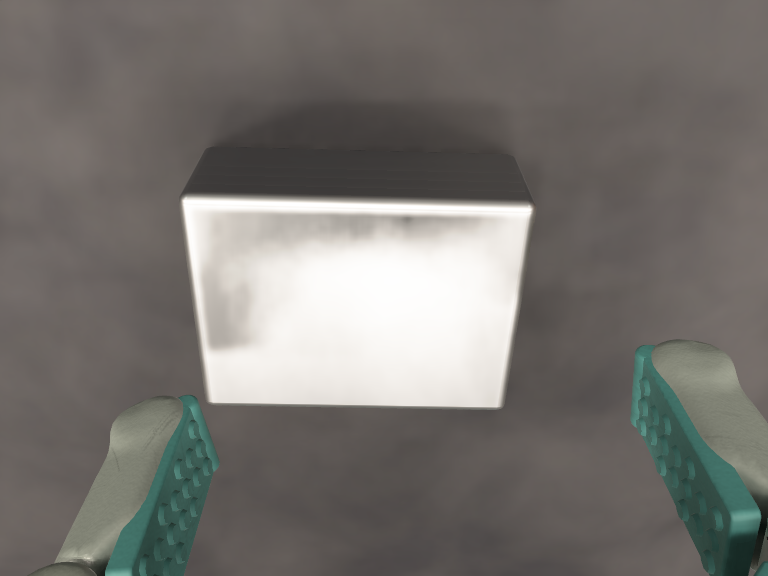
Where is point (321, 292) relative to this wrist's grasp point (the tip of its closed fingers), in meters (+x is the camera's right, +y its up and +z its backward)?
(-0.017, 0.018, -0.012)

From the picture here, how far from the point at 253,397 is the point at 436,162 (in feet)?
0.195

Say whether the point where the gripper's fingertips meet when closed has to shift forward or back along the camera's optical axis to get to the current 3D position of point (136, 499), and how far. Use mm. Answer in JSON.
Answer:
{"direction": "back", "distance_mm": 21}

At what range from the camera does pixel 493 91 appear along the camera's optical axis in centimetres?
13.5

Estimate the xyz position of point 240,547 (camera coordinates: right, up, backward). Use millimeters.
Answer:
(-42, -75, -206)

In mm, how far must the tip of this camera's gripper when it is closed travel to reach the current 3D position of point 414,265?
25

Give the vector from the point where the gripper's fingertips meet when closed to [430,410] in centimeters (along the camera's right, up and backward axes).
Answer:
(0.6, -1.2, -6.0)

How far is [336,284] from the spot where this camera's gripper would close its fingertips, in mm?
26

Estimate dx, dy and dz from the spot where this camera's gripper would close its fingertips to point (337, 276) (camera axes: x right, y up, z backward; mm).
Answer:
(-14, 21, -10)

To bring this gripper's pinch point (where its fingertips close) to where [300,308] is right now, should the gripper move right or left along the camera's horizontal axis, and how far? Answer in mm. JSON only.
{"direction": "left", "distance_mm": 21}

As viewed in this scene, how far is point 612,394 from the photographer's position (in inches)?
6.93

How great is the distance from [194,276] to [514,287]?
5.8 cm

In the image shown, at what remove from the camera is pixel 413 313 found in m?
0.133

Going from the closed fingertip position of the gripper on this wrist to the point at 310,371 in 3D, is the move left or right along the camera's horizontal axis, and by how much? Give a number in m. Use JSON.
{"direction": "left", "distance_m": 0.020}

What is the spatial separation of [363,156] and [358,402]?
0.162ft

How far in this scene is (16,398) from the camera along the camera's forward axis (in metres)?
0.175

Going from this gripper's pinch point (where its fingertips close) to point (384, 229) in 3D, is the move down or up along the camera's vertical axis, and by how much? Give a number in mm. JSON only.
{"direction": "up", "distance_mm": 29}

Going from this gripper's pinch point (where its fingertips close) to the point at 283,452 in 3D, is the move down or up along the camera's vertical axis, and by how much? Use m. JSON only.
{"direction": "down", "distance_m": 0.024}

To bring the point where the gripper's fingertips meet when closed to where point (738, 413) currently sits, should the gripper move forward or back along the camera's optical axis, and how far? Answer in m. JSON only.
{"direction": "back", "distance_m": 0.022}

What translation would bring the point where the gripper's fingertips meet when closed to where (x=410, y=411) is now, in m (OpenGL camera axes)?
(0.001, -0.012, -0.060)
